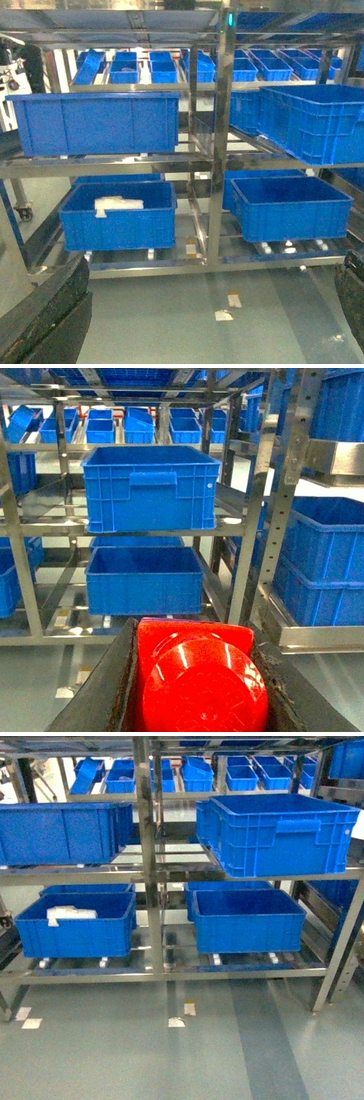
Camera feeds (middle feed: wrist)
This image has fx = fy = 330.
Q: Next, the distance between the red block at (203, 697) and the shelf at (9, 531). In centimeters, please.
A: 92.7 cm
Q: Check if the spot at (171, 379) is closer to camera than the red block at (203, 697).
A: No
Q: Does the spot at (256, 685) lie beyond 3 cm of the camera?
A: Yes
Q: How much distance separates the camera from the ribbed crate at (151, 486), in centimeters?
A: 76.2 cm
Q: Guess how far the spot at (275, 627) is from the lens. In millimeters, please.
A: 1078 mm
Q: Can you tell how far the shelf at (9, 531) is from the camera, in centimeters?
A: 86.0 cm
